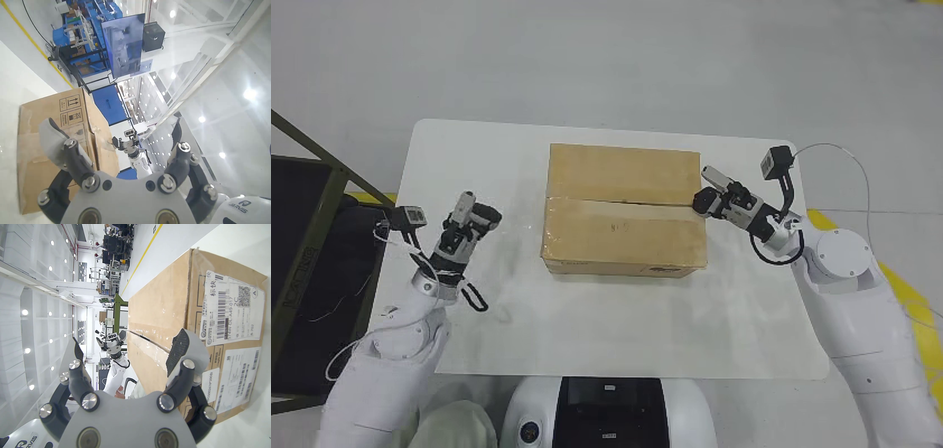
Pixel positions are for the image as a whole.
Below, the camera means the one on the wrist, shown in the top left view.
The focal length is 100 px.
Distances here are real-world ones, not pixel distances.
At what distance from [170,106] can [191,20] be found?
11.777 ft

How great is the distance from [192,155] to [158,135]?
7.18 meters

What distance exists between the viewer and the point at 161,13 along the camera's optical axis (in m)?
3.80

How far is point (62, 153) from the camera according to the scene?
8.0cm

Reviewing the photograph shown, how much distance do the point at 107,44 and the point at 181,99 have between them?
4284 mm

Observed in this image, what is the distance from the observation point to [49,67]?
163.2cm

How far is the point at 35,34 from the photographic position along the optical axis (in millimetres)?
1430

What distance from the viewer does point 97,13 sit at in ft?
11.34

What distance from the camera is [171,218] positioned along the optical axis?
4.3 cm

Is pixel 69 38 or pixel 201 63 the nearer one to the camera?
pixel 69 38

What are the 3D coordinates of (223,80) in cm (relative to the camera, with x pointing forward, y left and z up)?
(363.0, -355.6, 126.2)

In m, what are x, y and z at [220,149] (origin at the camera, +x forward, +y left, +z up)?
(3.754, -3.569, -1.380)

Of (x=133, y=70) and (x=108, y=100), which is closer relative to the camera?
(x=133, y=70)

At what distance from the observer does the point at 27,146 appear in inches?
7.90

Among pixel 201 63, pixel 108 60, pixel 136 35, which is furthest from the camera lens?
pixel 201 63

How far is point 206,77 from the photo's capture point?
4201 millimetres

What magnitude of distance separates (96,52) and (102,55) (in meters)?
0.15

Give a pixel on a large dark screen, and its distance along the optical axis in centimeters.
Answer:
[125,44], 208.9 centimeters
